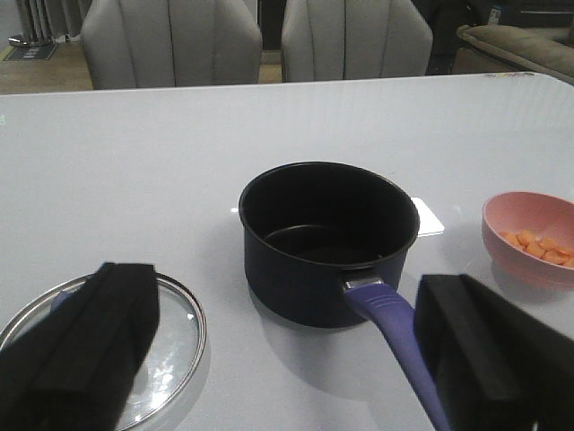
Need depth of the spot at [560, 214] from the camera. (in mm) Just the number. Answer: 496
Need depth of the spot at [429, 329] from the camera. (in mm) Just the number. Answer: 95
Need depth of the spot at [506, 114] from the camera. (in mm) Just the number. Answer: 849
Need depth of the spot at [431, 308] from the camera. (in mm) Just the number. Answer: 95
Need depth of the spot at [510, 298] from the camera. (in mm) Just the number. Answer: 442
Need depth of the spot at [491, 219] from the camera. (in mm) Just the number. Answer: 494
